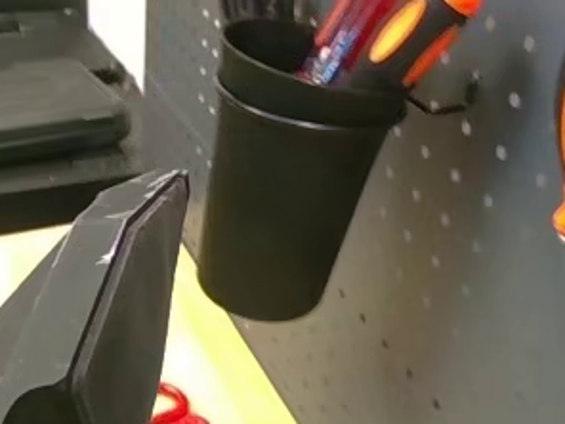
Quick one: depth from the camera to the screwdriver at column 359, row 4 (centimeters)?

32.1 centimeters.

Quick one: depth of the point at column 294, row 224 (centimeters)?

31.6 centimeters.

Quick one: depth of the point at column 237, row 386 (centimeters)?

58.0 centimeters.

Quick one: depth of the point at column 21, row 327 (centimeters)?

8.9 centimeters.

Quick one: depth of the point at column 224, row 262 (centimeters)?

33.7 centimeters.

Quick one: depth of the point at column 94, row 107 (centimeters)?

106.6 centimeters.

